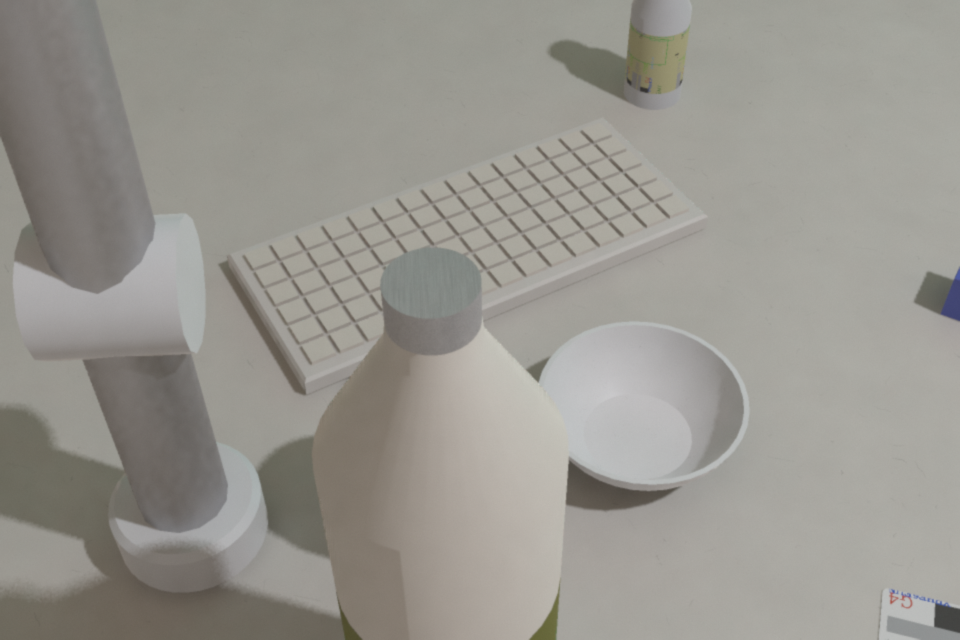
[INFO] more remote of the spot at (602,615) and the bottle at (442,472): The spot at (602,615)
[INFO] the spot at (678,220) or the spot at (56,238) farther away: The spot at (678,220)
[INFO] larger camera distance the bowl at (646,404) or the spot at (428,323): The bowl at (646,404)
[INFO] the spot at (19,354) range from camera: 75.4 cm
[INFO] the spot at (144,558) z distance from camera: 61.3 cm
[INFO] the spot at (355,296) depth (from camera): 76.3 cm
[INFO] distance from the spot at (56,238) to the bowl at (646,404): 37.0 cm
